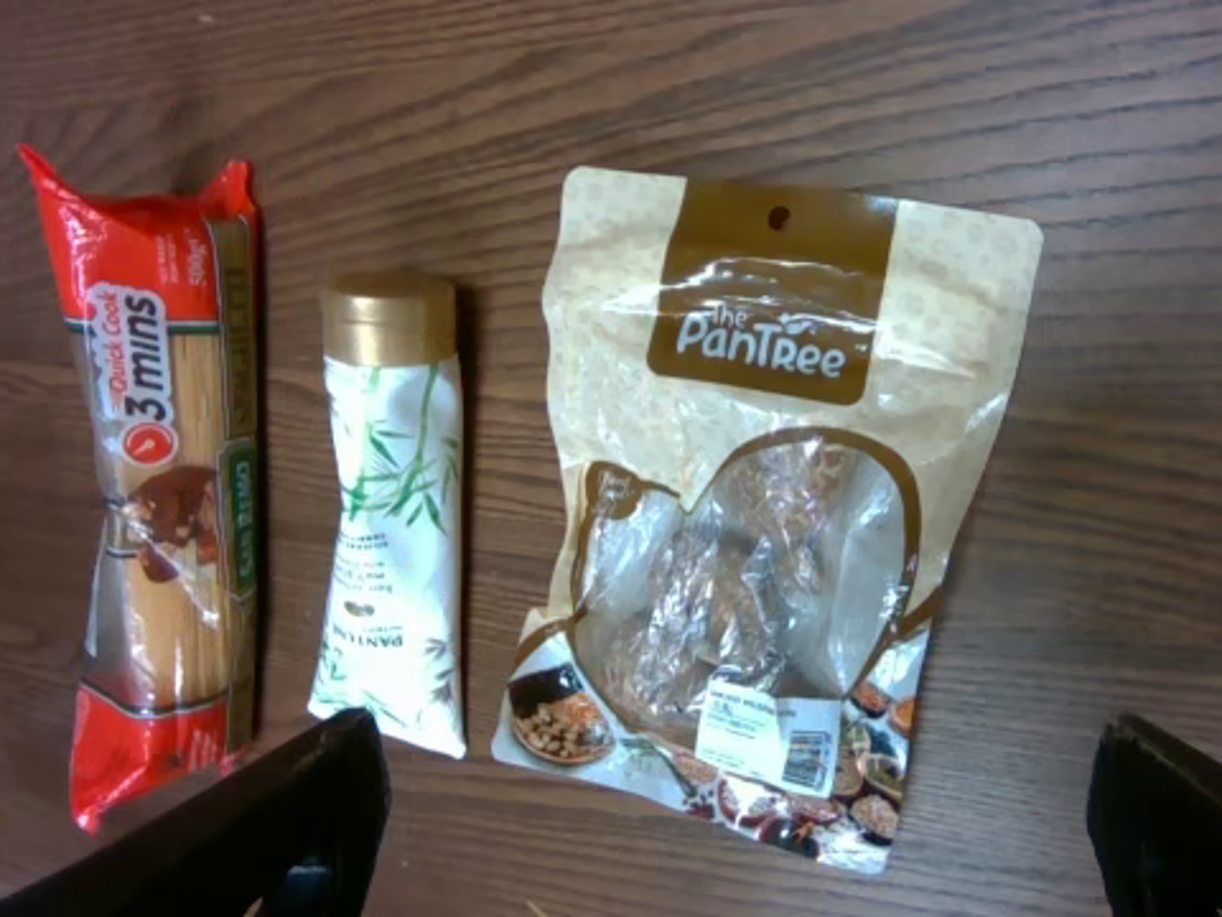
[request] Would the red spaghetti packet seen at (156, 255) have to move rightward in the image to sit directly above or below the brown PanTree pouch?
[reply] Yes
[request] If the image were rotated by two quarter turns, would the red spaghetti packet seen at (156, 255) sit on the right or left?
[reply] Right
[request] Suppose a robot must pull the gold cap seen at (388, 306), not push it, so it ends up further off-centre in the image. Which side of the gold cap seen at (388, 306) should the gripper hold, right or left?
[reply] Left
